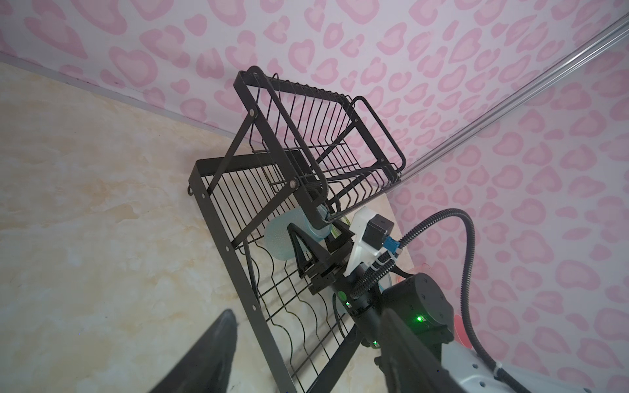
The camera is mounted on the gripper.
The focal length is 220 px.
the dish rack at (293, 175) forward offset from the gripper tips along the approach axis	16.2 centimeters
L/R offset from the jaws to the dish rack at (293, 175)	left 1.5 centimeters
